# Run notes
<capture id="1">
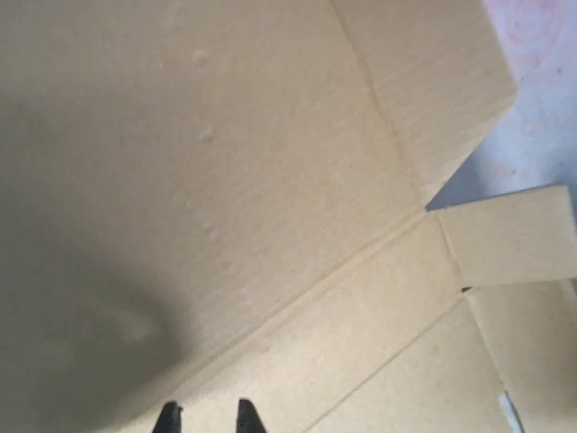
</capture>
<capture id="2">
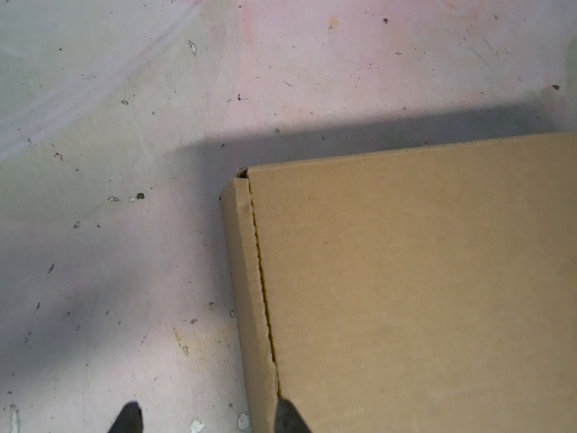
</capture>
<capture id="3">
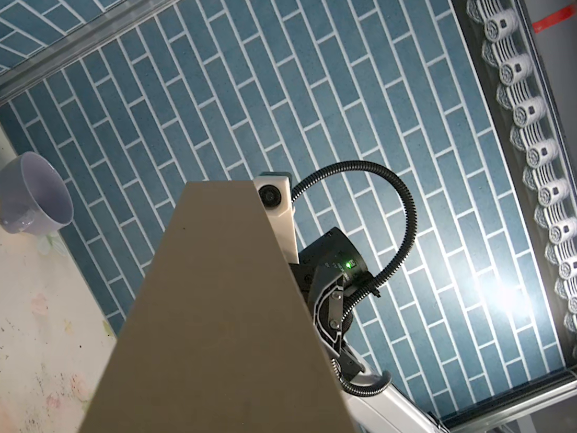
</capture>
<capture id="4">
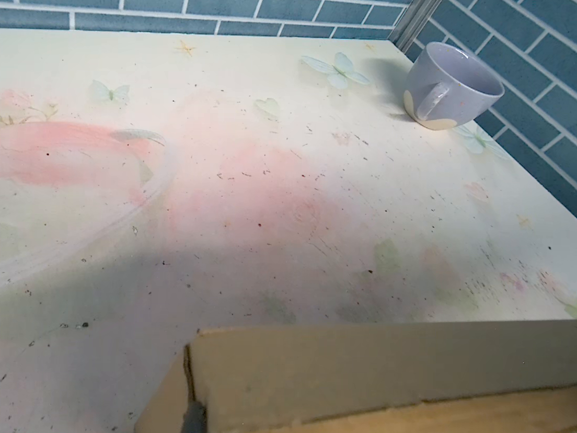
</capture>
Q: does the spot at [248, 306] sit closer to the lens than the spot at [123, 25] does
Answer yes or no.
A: yes
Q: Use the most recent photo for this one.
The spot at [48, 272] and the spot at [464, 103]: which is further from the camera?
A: the spot at [464, 103]
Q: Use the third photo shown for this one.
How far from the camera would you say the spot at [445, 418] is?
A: 89.9cm
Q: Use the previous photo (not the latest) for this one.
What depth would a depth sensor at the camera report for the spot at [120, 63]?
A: 62.1cm
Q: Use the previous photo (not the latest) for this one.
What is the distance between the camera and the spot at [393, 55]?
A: 74.3cm
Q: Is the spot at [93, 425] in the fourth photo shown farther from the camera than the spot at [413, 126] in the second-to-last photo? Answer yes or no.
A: no
